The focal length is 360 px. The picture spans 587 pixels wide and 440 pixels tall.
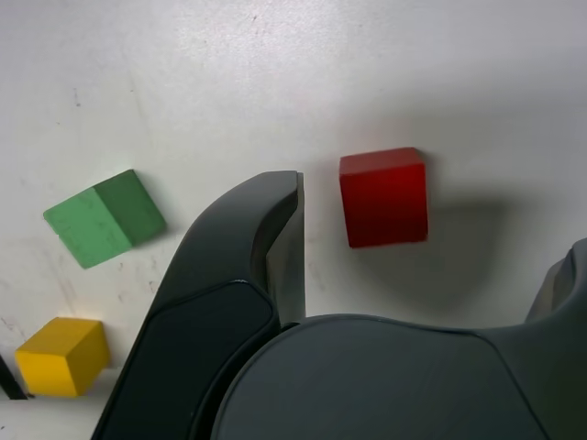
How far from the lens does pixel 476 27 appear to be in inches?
6.93

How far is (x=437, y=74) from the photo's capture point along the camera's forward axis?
0.612ft

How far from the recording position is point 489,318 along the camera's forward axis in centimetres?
23.9

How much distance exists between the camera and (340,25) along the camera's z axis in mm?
183

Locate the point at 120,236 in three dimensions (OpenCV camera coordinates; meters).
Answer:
(-0.100, 0.009, 0.210)

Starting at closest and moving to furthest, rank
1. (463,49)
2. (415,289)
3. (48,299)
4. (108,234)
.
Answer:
(463,49), (108,234), (415,289), (48,299)

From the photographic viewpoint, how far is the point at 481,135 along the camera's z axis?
0.195 meters

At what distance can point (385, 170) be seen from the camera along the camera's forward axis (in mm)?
169

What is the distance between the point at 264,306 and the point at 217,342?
0.011m

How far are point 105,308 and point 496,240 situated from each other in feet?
0.929

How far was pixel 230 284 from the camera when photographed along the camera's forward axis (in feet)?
0.252

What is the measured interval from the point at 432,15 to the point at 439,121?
0.053 m

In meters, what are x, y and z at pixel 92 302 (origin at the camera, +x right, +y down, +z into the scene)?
(-0.155, 0.064, 0.277)

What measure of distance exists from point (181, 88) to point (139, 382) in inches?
7.14

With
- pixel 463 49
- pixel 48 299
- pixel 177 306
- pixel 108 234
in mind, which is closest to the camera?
pixel 177 306

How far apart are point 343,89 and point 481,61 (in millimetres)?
71

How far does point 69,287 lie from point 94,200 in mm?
111

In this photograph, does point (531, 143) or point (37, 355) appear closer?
point (531, 143)

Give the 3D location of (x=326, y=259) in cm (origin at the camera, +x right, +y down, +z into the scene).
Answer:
(2.4, 2.6, 23.7)

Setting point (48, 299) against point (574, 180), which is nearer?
point (574, 180)

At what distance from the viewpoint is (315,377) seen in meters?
0.057

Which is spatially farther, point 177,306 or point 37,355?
point 37,355

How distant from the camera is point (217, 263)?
82 mm
